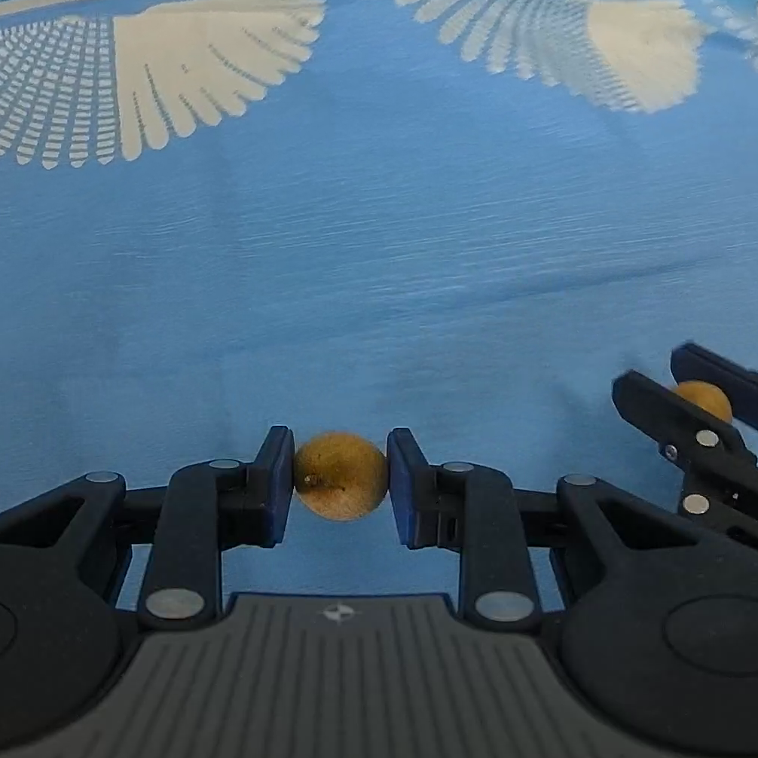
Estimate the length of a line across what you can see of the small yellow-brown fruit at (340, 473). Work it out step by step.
Real span ~ 2.2 cm
Opposite edges: (340, 432), (340, 521)
Span in the image = 521 - 432 = 89 px
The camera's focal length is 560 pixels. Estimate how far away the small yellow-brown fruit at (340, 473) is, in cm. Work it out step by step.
Depth = focal length * real span / span in the image = 560 * 2.2 / 89 = 13.8 cm
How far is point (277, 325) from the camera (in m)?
0.201
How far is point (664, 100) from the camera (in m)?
0.282
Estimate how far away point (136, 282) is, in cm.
20.5
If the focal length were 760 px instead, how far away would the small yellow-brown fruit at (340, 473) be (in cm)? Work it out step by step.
Depth = focal length * real span / span in the image = 760 * 2.2 / 89 = 18.8 cm
